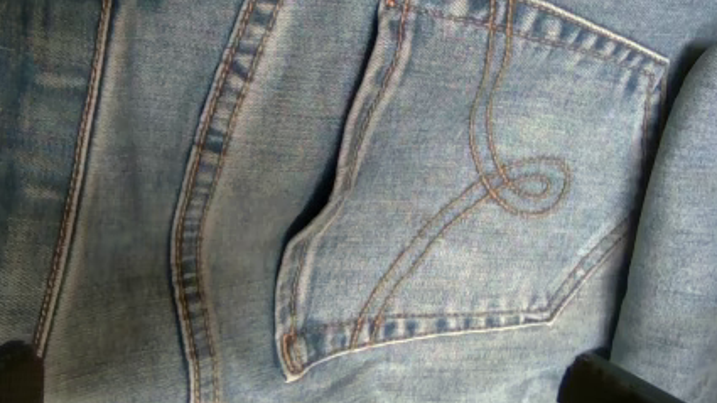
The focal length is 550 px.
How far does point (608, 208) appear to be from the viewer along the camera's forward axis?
231mm

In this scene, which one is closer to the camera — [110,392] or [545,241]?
[110,392]

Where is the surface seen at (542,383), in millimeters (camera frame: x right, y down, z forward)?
(82, 82, 257)

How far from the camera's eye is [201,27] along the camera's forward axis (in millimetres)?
147

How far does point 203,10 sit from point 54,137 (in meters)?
0.053

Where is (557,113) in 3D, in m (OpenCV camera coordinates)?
(0.070, -0.031, 0.199)

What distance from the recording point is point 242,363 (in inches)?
7.35

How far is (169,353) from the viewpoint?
0.171 metres

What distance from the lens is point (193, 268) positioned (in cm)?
17.6

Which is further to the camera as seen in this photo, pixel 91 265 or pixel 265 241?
pixel 265 241

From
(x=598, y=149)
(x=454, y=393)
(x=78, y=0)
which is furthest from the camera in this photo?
(x=454, y=393)

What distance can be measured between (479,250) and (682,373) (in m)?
0.126

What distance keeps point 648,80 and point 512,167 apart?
56mm

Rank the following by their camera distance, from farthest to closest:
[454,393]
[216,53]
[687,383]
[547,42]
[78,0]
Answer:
[687,383] → [454,393] → [547,42] → [216,53] → [78,0]

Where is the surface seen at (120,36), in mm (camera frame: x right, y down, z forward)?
(-62, -43, 136)

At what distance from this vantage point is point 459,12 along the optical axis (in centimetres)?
15.8

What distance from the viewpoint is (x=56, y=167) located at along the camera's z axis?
5.55 inches

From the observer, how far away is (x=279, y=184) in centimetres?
17.3

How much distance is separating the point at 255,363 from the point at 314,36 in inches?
4.39

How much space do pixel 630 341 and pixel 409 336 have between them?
0.104 meters

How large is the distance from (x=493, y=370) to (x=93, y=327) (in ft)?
0.541

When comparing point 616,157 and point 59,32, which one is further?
point 616,157

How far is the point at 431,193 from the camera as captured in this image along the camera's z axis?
0.198 metres
